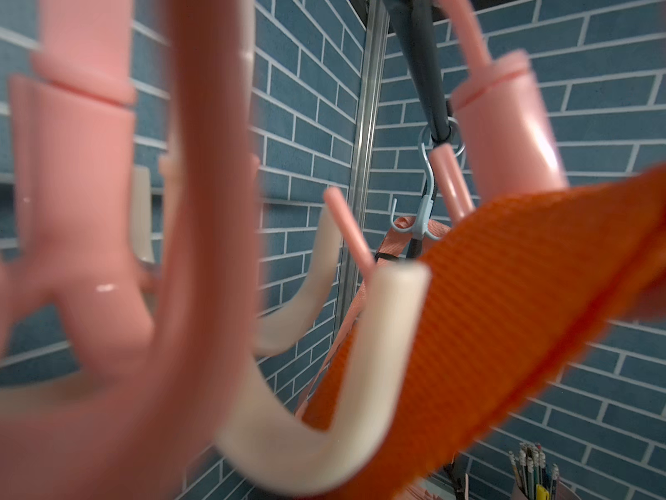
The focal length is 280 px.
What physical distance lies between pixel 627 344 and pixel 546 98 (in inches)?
15.36

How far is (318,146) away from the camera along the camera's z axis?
1.644ft

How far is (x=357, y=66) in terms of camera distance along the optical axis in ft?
1.932

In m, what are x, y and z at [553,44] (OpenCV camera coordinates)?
(0.343, -0.300, 0.494)

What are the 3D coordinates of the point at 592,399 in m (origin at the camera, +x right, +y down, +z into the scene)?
(0.440, 0.240, 0.503)

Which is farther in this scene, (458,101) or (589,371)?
(589,371)

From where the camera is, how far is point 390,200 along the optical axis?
63.7 centimetres

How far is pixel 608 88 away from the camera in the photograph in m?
0.468

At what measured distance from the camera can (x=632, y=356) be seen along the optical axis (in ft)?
1.564

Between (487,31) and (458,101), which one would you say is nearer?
(458,101)

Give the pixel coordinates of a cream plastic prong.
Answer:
(398, 303)

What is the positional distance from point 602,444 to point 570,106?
0.529 meters

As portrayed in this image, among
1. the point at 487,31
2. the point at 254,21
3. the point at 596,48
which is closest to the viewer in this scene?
the point at 254,21

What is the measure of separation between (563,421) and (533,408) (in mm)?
45

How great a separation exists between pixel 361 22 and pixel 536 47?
0.302m

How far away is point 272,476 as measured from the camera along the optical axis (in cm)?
4.3

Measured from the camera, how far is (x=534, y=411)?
21.35 inches

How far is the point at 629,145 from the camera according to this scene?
0.461m
